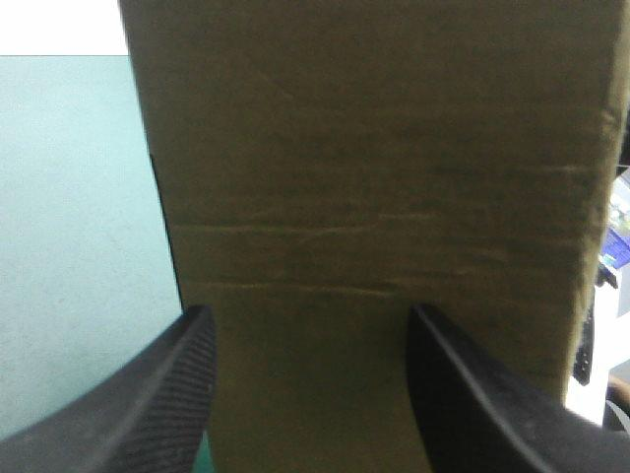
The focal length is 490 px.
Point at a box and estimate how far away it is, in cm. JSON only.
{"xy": [374, 149], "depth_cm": 11.2}
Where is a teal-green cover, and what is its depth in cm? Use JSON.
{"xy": [70, 246], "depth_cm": 45.1}
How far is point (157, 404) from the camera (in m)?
0.078
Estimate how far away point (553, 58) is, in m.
0.097
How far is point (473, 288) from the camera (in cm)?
11.8
